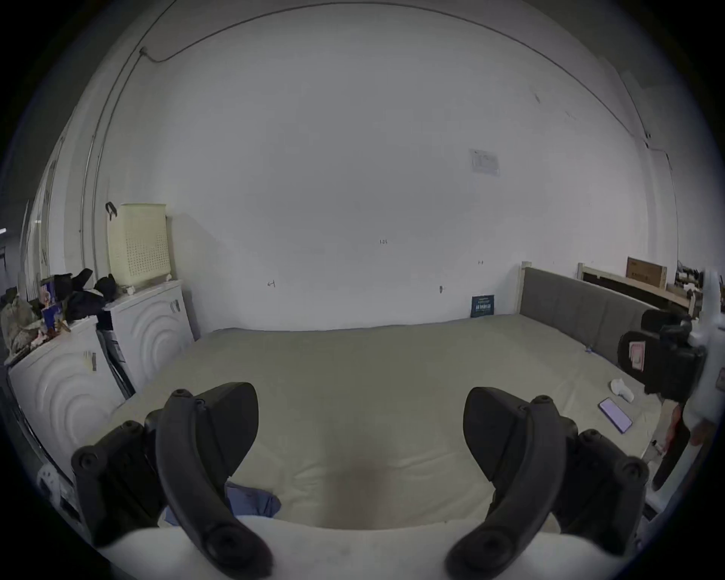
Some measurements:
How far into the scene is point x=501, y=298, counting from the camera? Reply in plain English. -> Somewhere near 121.9cm.
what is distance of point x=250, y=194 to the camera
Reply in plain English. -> Maybe 101.9cm.
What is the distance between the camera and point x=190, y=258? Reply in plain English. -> That's 107.4cm.
